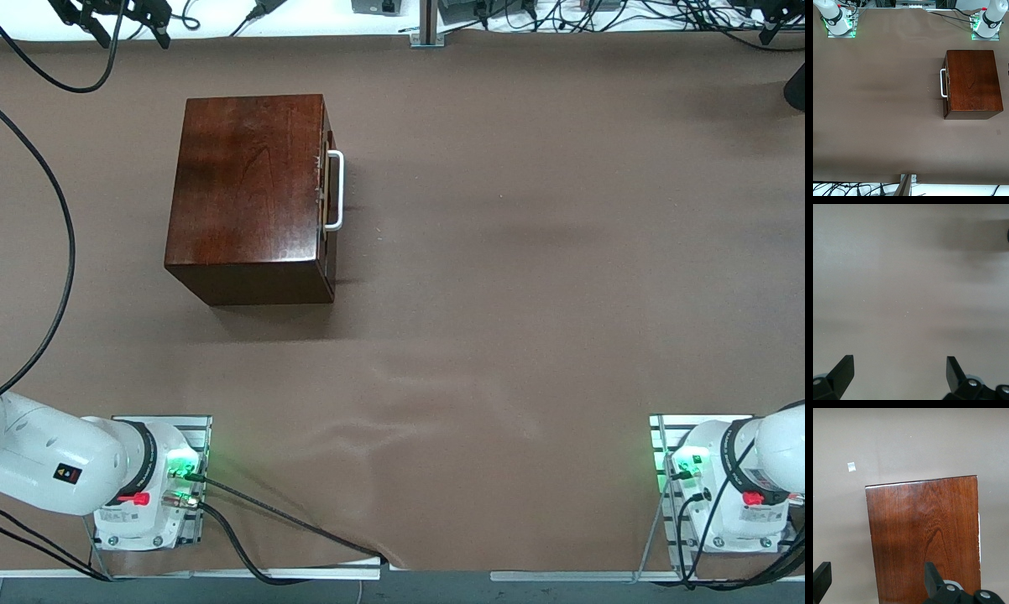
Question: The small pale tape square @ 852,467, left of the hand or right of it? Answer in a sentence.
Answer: With respect to the fingers, the small pale tape square @ 852,467 is located on the left.

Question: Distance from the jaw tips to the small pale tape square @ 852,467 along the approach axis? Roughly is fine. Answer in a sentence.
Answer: Looking down the gripper's axis, the fingertips are behind the small pale tape square @ 852,467 by 396 millimeters.

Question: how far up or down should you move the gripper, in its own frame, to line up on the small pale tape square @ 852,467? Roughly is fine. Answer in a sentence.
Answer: In the gripper's frame, the small pale tape square @ 852,467 sits relative to its pointing line, up or down, at 167 millimeters up.

